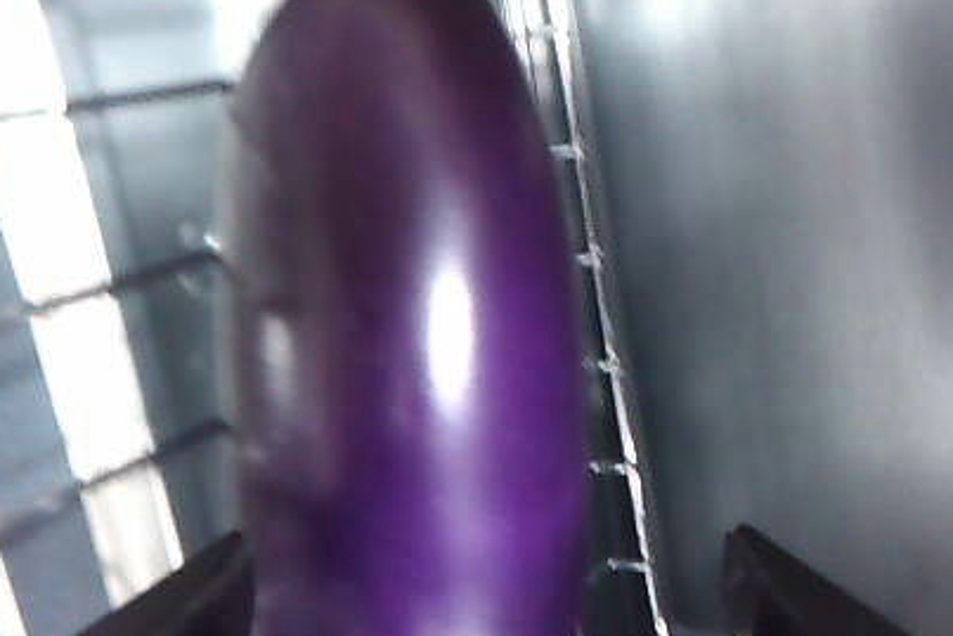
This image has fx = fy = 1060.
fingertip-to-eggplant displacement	Left: 0.9 cm, up: 2.1 cm, back: 0.6 cm.
